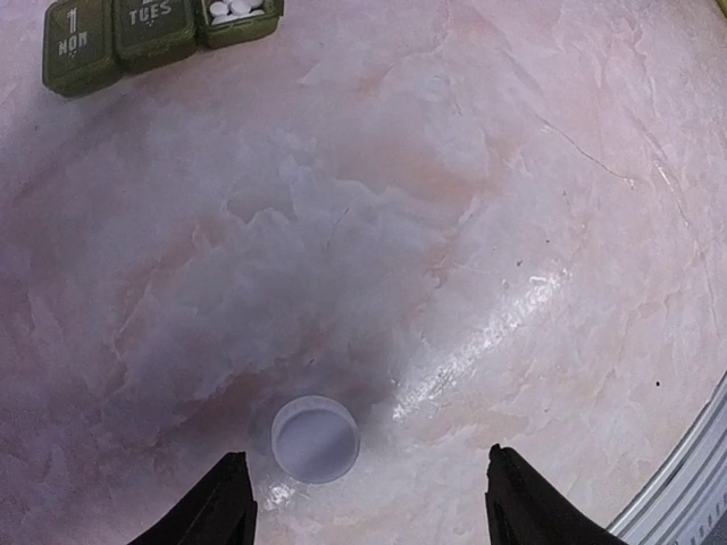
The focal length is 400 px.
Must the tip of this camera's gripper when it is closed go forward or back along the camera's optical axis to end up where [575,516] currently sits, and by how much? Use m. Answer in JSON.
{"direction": "back", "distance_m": 0.036}

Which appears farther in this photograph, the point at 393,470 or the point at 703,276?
the point at 703,276

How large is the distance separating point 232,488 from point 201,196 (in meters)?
0.094

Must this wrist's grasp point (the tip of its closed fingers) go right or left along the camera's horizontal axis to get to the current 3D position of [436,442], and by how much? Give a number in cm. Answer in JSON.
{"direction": "right", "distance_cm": 2.6}

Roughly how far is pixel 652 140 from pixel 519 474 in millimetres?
192

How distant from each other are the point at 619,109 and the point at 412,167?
12.4 centimetres

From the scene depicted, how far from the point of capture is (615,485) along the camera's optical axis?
0.162 meters

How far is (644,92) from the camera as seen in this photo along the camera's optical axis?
6.72 inches

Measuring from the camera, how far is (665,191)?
0.171 meters

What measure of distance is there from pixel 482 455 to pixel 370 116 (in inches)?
5.49

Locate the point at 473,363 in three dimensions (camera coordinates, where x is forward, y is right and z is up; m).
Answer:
(0.146, 0.041, -0.034)

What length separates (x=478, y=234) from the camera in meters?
0.148

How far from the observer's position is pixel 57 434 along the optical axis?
0.115 metres

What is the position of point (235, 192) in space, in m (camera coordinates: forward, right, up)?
(0.131, -0.044, 0.028)

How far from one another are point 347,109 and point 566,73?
0.363ft

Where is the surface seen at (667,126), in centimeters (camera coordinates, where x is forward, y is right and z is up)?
(17.4, 17.3, 8.4)

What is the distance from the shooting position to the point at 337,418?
12.5cm

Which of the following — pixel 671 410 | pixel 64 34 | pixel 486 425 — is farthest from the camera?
pixel 671 410

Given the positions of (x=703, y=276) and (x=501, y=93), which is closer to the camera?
(x=501, y=93)

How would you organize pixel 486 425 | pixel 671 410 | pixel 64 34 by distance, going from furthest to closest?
pixel 671 410 → pixel 486 425 → pixel 64 34

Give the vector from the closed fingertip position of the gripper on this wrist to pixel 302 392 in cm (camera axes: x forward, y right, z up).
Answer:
(4.0, -2.3, 0.9)

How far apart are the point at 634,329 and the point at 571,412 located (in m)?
0.052

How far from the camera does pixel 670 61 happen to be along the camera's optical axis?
179 millimetres

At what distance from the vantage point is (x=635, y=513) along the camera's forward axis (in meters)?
0.166

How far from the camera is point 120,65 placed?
10.9 centimetres

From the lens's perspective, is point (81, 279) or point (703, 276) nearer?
point (81, 279)

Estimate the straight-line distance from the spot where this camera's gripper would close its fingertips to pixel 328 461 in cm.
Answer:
3.6
